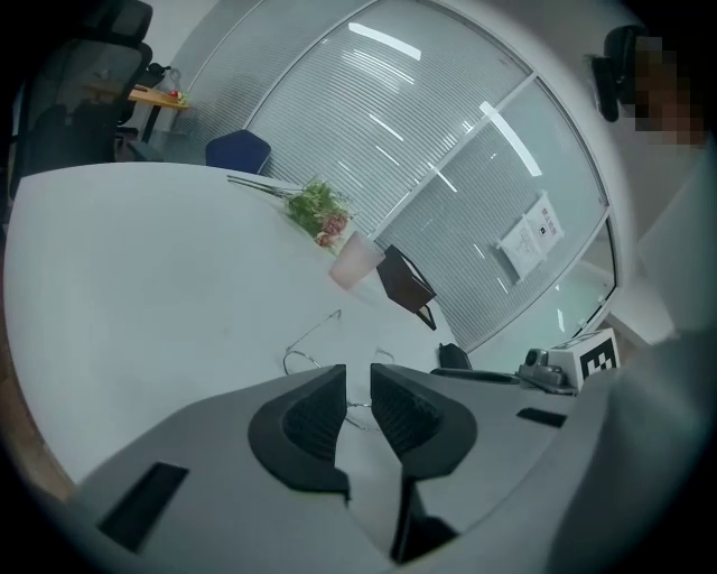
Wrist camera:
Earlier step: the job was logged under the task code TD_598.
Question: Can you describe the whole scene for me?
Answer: A gripper is reaching over a white table in an office, with a pair of glasses lying near its jaws. A bunch of flowers, a pinkish cup and a dark folded object are further back on the table. Behind them are a glass partition and some chairs.

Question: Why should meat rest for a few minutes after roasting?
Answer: Resting helps the meat keep its juices when it is cut.

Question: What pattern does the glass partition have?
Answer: It is covered in fine, closely spaced parallel stripes.

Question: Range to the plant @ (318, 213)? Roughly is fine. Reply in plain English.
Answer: Looking through the camera, the plant @ (318, 213) is about 38 cm away.

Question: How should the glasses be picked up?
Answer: Grip them gently by the frame, without squeezing hard or touching the lenses.

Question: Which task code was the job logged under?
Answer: TD_598

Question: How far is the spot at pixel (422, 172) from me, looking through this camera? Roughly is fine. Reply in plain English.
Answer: The spot at pixel (422, 172) sits 71 cm from the camera.

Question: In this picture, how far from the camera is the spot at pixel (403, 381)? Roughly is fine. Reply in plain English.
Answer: The distance between the lens and the spot at pixel (403, 381) is 8 cm.

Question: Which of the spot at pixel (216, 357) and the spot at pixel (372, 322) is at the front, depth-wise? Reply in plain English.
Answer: Of the two, the spot at pixel (216, 357) and the spot at pixel (372, 322), the one nearest the camera is the spot at pixel (216, 357).

